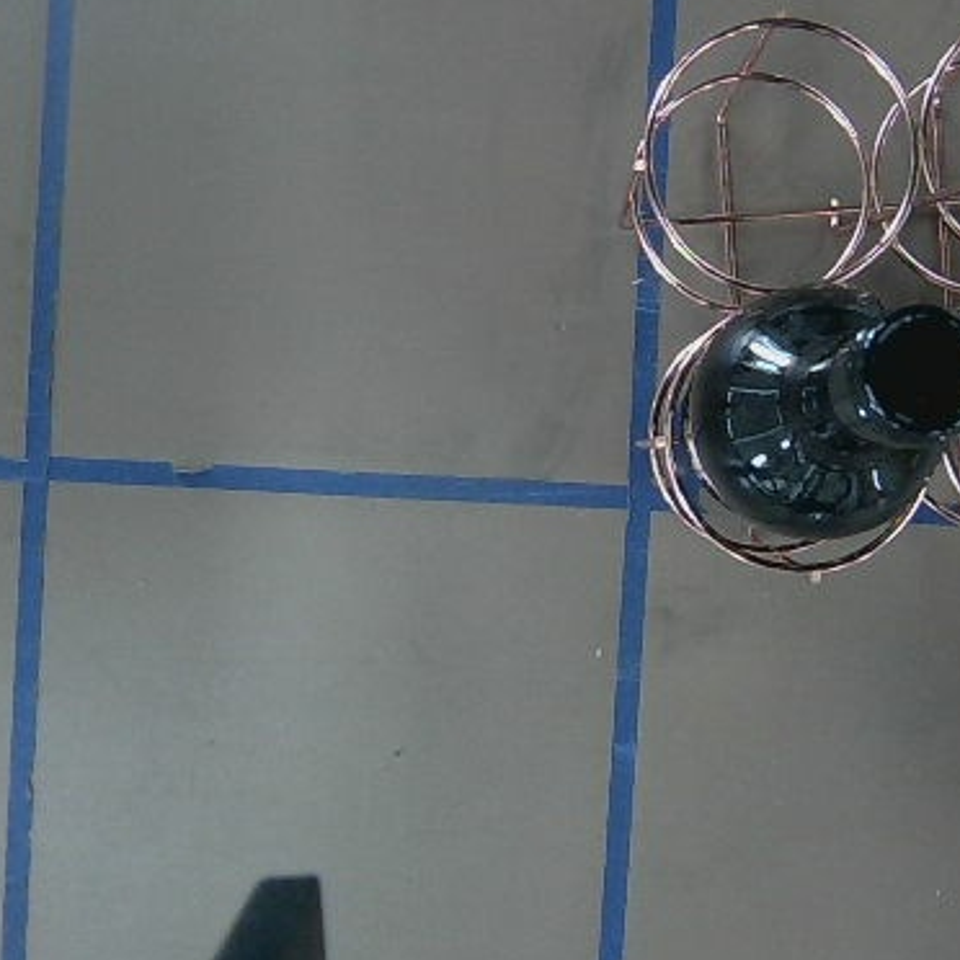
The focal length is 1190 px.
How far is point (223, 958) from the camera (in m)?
0.124
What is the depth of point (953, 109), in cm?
48.3
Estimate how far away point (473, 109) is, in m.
0.479
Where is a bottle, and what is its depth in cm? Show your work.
Pixel: (840, 460)
Endpoints: (720, 330), (931, 471)
Size in pixels = √((931 - 720)² + (471 - 330)²) = 254 px
True size ≈ 6.9 cm
Depth = focal length · true size / size in pixels = 1190 · 6.9 / 254 = 32.3 cm
